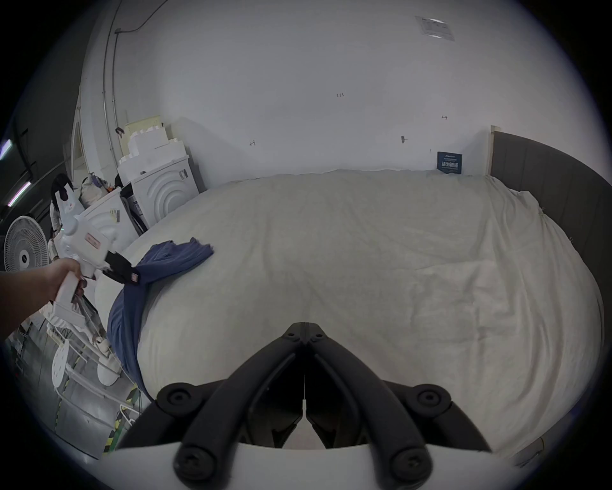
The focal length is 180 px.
camera range to the spot at (420, 277): 10.8 inches
the spot at (200, 231)/the spot at (204, 370) farther from lens: the spot at (200, 231)
the spot at (222, 316) camera distance: 11.2 inches
range to the spot at (331, 137): 37.7 inches
